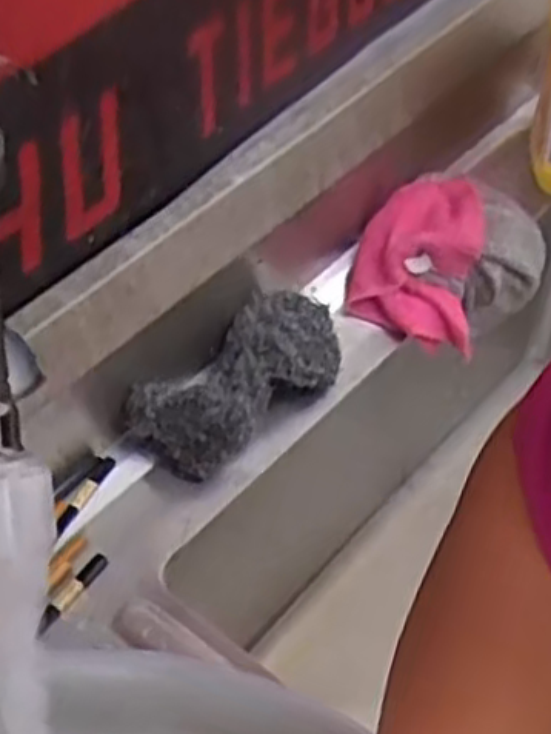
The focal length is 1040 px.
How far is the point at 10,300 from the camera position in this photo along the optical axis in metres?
0.597

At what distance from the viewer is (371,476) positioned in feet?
2.899

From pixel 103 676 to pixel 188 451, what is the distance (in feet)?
0.712

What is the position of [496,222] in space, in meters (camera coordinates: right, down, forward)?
(0.171, -0.111, 0.812)

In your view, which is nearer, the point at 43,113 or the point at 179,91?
the point at 43,113

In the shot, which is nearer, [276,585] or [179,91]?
[179,91]

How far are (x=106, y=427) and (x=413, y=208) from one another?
28.1 cm

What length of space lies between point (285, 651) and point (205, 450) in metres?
0.278

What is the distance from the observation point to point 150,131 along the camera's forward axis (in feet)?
2.111

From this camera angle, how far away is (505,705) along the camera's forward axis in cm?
32.3

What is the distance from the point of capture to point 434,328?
2.527ft

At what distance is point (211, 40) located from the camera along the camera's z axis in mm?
671

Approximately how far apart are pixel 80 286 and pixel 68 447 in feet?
0.388

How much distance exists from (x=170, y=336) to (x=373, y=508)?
0.265 meters

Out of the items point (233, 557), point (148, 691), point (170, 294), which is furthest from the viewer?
point (233, 557)

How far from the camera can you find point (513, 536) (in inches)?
13.02

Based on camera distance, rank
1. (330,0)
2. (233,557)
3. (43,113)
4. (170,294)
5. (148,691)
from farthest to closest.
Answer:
(233,557) > (330,0) > (170,294) > (43,113) > (148,691)

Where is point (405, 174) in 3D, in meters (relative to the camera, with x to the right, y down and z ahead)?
(0.108, -0.157, 0.871)

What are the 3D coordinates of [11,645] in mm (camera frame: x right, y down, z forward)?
(-110, 116, 430)

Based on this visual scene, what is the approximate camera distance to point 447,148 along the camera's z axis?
2.916 ft

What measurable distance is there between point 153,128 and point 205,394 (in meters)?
0.163

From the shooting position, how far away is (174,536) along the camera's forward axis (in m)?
0.661
